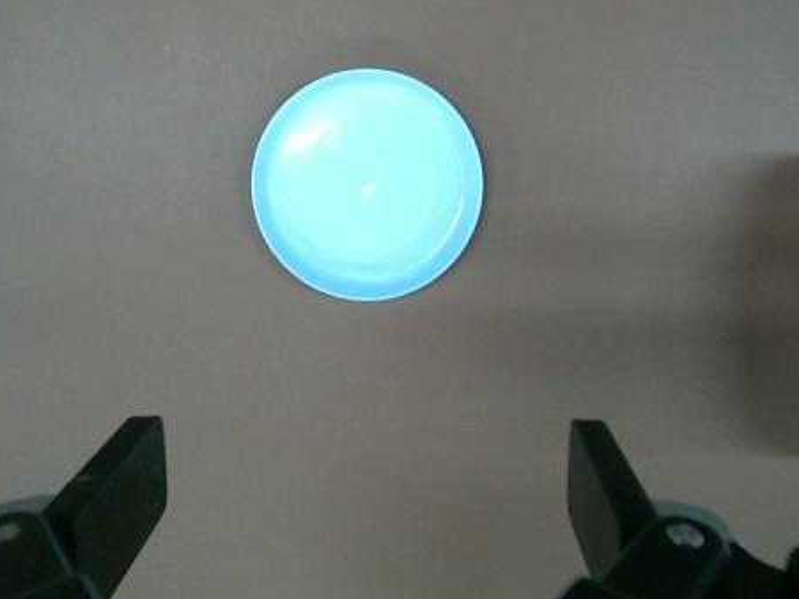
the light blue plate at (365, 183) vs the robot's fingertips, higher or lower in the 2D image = higher
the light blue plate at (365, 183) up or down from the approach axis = up
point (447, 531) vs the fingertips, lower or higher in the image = lower
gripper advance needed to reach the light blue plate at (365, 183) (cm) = 40.5
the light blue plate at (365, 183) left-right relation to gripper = left
